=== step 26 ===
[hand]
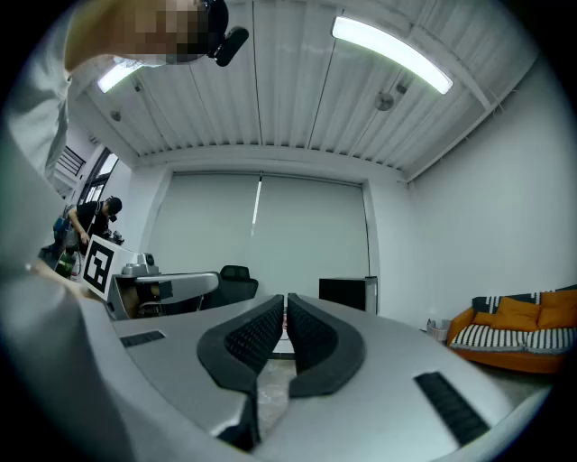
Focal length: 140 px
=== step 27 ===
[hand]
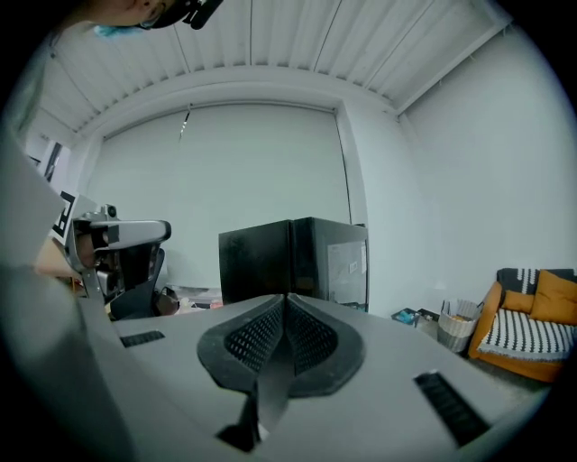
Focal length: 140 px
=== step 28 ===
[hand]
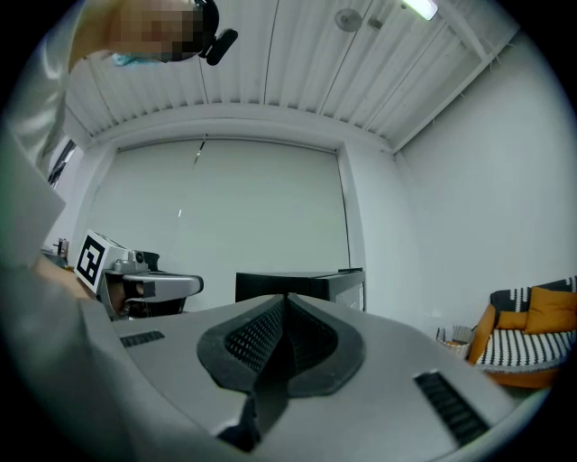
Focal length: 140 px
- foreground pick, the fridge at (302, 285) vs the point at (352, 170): fridge at (302, 285)
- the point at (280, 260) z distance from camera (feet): 4.0
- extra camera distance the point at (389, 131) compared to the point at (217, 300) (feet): 1.7
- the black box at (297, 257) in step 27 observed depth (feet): 0.7
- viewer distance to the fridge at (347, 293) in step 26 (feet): 3.0
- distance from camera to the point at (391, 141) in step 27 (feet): 4.1
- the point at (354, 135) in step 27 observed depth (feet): 3.8
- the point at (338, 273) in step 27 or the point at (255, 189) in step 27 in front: point at (338, 273) in step 27
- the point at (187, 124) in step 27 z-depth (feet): 3.6
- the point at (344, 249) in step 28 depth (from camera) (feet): 4.5
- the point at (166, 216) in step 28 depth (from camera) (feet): 3.7
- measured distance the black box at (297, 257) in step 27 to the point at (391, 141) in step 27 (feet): 6.5
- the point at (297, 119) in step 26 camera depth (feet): 5.0
